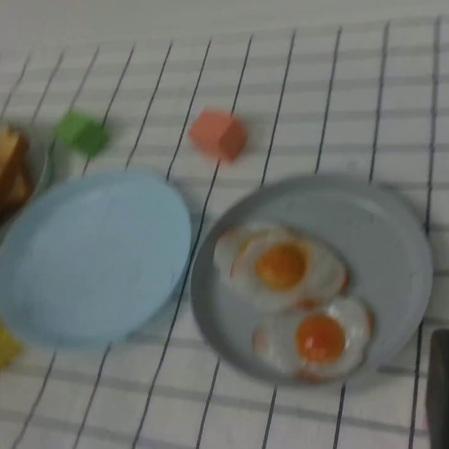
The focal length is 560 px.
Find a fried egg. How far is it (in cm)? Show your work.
Position in the image: (308, 342)
Endpoints: (259, 357), (373, 328)
Size in the image = sqrt((373 - 259)^2 + (357 - 328)^2) = 118 px
Actual size ≈ 8.5 cm
Distance = focal length * actual size / size in the image = 560 * 8.5 / 118 = 40.3 cm
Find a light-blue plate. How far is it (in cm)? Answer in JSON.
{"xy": [91, 262], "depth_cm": 50.0}
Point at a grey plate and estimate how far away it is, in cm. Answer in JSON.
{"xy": [347, 212], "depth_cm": 45.6}
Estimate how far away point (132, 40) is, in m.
0.642
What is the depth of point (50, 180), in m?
0.564
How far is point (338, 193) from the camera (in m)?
0.465
